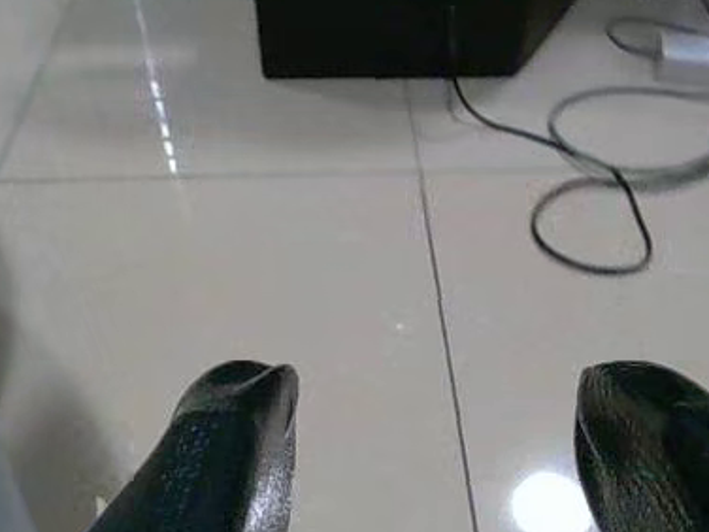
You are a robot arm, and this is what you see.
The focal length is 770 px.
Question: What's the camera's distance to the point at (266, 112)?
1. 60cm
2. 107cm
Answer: 2

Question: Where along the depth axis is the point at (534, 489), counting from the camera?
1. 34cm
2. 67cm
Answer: 2

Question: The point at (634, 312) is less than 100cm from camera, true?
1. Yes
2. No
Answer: 1

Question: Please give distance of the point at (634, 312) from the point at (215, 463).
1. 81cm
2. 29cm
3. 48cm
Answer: 1

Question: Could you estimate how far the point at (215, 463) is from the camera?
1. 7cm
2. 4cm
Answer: 1

